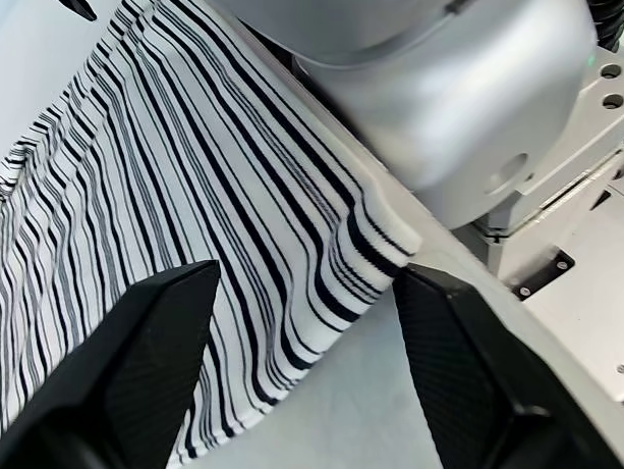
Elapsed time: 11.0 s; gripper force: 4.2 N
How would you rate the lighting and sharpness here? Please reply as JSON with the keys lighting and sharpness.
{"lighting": "bright", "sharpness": "cloth stripes fairly clear, some areas soft"}

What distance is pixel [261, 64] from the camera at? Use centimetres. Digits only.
15.6

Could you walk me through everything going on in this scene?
A piece of white fabric with black and grey stripes lies spread over a pale surface, with two dark gripper fingers reaching in from the bottom edge. At the upper right there is smooth, rounded silvery-white equipment beside a pale metal part with round holes. A bit of black ribbed material shows in the top right corner.

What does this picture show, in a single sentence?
It shows a close-up of two black gripper fingers at a striped black-and-white cloth on a light surface, next to some silvery-white machinery.

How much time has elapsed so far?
The elapsed time is 11.0 s.

